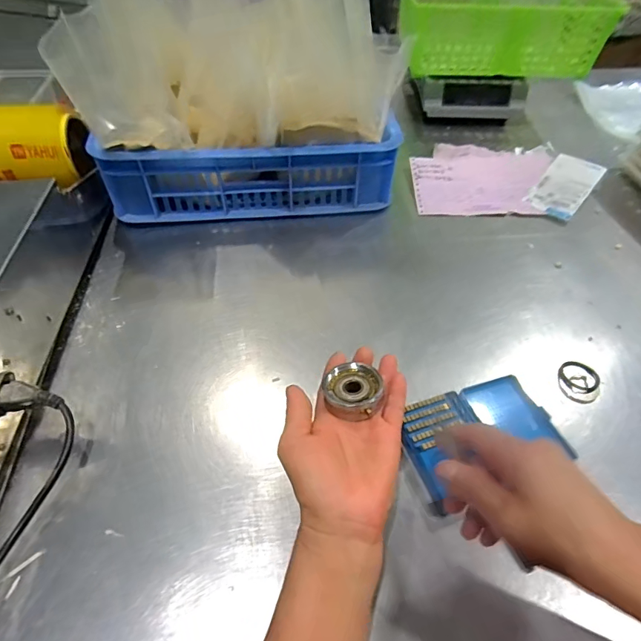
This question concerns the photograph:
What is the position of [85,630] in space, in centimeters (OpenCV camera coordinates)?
(-17.6, 23.4, 31.2)

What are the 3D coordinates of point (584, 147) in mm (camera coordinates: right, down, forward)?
(516, -334, 865)

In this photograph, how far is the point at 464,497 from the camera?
0.264 m

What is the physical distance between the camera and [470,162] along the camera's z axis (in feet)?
2.425

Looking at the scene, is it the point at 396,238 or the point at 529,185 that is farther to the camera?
the point at 529,185

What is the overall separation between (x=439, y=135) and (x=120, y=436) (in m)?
0.730

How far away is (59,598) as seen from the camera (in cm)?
32.7

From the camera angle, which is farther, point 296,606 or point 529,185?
point 529,185

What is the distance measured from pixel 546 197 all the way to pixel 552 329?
0.270 m

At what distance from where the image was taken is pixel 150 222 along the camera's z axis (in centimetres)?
63.8

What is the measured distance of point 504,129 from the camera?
84.0cm

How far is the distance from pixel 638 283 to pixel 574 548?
0.506 metres

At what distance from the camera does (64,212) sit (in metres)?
0.532

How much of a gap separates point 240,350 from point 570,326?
1.298ft

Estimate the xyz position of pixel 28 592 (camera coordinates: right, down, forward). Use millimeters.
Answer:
(-229, 214, 331)

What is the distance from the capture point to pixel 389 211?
66.2 cm

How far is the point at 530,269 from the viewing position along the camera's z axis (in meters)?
0.581

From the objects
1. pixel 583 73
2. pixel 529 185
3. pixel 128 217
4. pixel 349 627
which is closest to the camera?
pixel 349 627

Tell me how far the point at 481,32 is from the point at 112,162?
0.614 metres

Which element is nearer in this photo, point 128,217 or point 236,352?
point 236,352

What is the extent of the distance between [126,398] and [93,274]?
203mm

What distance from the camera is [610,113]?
861 millimetres

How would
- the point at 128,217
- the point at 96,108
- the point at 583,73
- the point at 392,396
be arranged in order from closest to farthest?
the point at 392,396, the point at 96,108, the point at 128,217, the point at 583,73
